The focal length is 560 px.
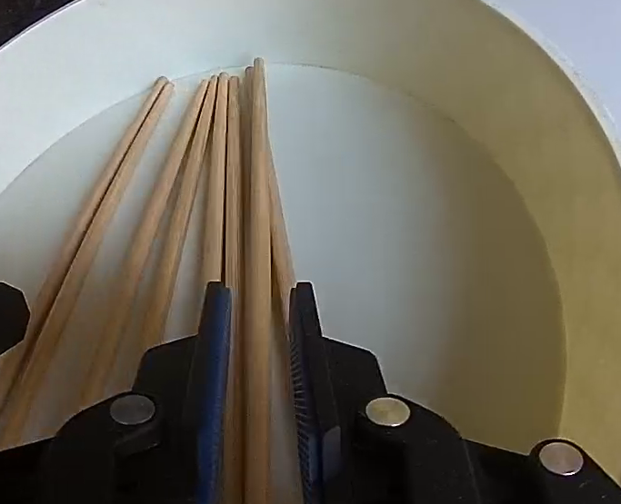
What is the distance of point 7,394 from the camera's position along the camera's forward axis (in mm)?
185

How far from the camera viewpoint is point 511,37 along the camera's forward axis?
0.485 feet

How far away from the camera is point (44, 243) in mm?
225

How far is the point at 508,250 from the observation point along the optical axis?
0.571 feet

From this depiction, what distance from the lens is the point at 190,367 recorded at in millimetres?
95

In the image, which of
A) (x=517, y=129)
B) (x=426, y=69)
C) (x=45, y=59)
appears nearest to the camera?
(x=517, y=129)

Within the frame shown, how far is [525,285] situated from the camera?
16.7cm

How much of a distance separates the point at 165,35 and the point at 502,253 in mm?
174

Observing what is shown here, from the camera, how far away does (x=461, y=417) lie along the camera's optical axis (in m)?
0.153

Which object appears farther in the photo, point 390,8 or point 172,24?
point 172,24

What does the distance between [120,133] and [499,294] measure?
7.15 inches

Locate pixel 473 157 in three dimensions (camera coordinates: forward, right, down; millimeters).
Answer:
(194, 59, -33)

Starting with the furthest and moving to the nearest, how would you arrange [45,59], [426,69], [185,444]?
[45,59]
[426,69]
[185,444]

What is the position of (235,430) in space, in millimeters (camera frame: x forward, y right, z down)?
(158, -21, 53)

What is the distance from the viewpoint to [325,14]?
0.209 m

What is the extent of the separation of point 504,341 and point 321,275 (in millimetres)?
64

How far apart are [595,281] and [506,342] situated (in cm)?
3.7

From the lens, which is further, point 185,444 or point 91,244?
point 91,244

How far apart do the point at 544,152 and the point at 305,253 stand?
0.086 meters

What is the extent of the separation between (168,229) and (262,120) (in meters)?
0.058

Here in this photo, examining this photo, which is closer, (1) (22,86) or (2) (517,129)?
(2) (517,129)

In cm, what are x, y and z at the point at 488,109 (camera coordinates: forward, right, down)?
(17.9, 6.1, -4.7)

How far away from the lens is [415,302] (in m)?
0.174
